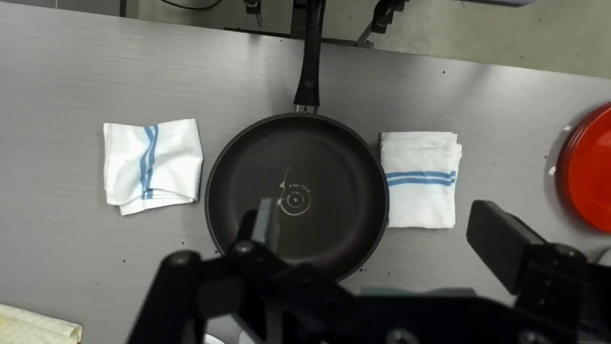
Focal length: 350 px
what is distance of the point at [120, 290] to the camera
About 65.4 centimetres

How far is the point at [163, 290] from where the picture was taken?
About 9.2 centimetres

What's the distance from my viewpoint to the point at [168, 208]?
About 63.6 centimetres

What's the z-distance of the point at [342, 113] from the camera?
About 62.1 centimetres

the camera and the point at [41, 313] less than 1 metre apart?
Yep

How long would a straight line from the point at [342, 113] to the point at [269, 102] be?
About 13.1 centimetres

